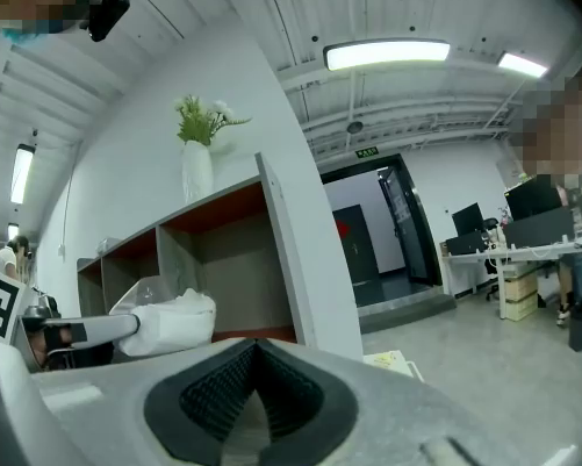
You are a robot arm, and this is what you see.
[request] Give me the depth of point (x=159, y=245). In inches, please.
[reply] Its depth is about 12 in.
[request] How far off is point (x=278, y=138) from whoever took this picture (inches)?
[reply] I'd estimate 17 in.
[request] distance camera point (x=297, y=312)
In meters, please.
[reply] Looks like 0.23 m.
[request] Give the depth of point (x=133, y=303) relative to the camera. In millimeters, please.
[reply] Maybe 150 mm.
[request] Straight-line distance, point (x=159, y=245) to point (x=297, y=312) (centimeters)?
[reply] Around 30 cm.
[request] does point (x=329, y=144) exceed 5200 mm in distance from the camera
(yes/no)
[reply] No.
